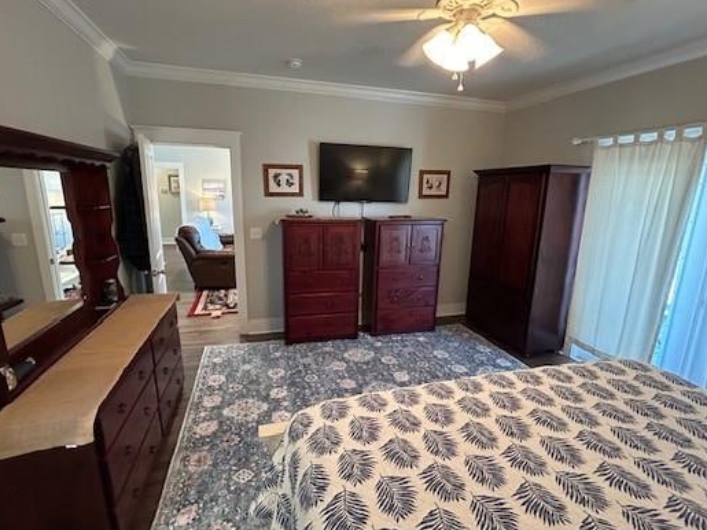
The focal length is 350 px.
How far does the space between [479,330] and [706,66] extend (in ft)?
9.29

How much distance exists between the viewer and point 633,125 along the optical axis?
110 inches

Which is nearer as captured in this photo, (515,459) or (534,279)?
(515,459)

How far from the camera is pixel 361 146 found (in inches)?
145

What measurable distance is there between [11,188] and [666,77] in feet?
13.3

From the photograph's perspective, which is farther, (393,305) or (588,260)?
(393,305)

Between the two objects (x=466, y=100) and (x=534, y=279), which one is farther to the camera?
(x=466, y=100)

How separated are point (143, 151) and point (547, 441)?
337 centimetres

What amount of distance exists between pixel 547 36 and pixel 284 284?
283cm

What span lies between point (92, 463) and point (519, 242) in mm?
3440

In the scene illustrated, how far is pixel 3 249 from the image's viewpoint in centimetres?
143

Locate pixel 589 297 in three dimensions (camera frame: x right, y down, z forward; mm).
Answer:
(2167, 296, 3187)

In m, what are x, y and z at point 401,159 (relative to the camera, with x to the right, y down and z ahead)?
(0.53, -1.15, 3.83)

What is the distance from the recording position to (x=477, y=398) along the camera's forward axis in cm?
156

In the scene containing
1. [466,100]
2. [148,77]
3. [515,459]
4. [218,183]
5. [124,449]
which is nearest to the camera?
[515,459]

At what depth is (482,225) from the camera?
3.90 m

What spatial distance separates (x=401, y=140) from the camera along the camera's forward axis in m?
3.90

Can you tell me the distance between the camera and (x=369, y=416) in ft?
4.65

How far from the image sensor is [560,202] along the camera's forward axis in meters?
3.14

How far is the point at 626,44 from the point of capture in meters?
2.38

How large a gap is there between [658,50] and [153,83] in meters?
4.00

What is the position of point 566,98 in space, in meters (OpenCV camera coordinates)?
(2.06, -1.61, 3.37)

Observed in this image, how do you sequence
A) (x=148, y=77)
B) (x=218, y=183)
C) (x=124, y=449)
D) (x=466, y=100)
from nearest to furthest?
1. (x=124, y=449)
2. (x=148, y=77)
3. (x=466, y=100)
4. (x=218, y=183)
